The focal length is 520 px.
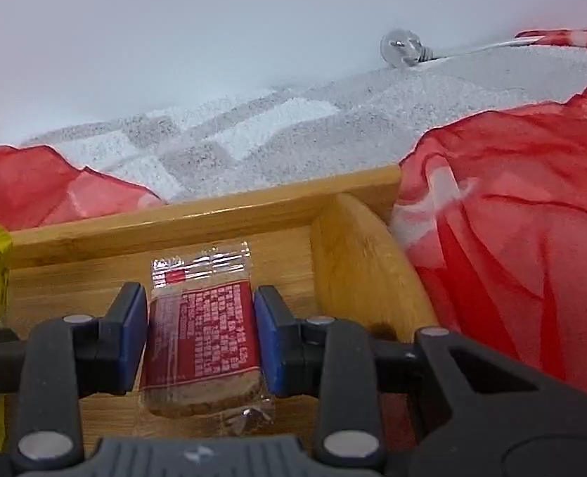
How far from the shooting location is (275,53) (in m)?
0.411

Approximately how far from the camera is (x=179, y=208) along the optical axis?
0.230 meters

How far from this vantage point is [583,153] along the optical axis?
0.249 m

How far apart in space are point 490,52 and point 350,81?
11.9 centimetres

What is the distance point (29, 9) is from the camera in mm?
366

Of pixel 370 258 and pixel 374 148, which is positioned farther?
pixel 374 148

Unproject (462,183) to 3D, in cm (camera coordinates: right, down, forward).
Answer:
(8.0, -2.4, 23.8)

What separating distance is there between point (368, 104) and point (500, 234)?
0.544 ft

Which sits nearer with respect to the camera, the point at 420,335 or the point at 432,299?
the point at 420,335

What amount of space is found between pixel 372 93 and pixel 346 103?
0.023 metres

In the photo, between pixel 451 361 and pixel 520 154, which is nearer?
pixel 451 361

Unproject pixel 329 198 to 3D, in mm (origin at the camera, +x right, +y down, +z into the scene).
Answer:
(15, -16, 219)

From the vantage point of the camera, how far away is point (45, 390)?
0.068m

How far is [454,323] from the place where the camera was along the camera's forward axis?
0.178m

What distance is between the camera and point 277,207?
0.733ft

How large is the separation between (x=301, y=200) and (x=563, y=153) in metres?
0.147

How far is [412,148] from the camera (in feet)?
0.930

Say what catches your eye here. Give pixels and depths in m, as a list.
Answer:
- red-labelled cracker pack [200, 343]: 0.134 m
